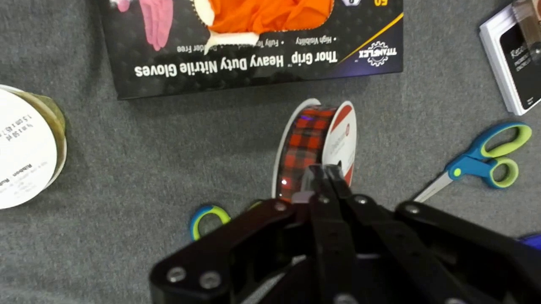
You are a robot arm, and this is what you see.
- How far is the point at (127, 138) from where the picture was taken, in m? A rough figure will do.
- 0.29 metres.
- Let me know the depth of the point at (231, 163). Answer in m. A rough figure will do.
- 0.32 metres.
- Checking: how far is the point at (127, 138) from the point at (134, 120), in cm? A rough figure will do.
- 2 centimetres.
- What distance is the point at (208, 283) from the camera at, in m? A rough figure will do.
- 0.09 metres.
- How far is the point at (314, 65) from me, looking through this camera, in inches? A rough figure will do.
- 10 inches.
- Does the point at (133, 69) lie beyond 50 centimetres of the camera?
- No.
